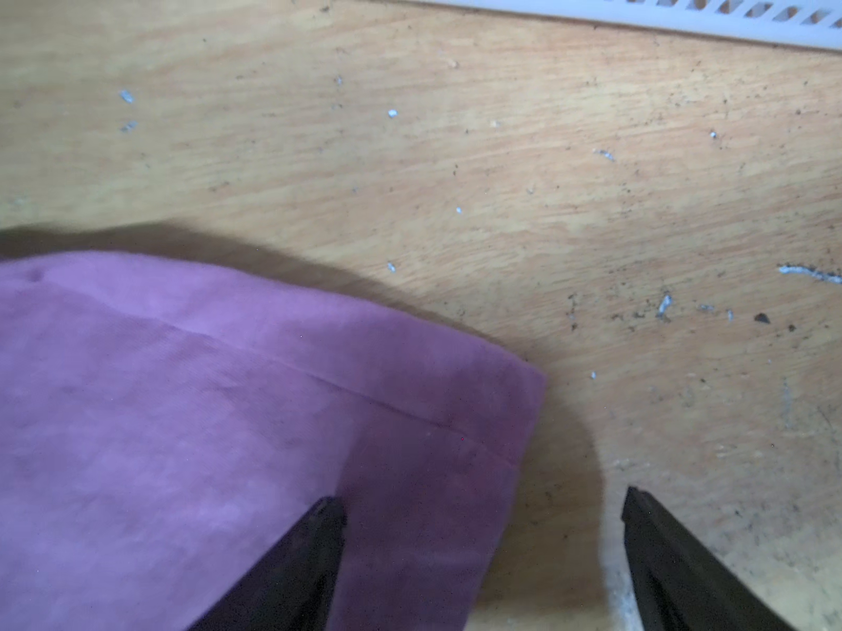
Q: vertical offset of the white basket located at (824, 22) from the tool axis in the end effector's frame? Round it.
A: Shift 12 cm up.
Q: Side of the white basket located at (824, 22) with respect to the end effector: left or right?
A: Hmm, right.
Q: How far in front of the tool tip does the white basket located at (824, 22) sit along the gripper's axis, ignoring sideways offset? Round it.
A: Approx. 9 cm.
